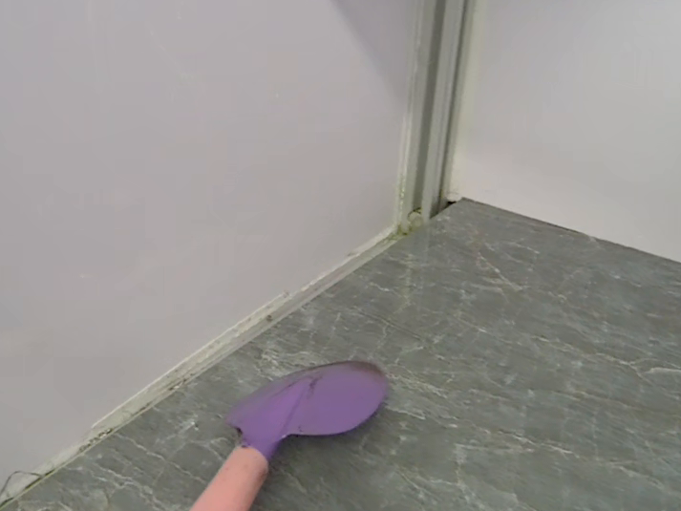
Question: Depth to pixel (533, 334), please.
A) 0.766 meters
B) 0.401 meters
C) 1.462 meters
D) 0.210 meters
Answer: B

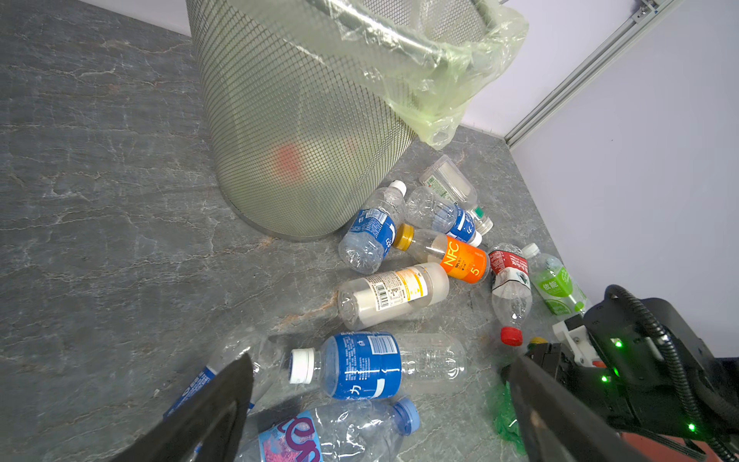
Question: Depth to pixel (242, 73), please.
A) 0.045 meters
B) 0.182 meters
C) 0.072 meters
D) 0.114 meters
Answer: B

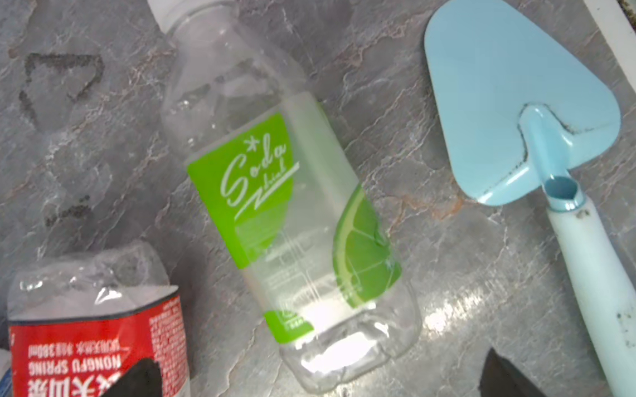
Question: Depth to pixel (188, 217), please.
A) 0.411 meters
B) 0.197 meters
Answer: B

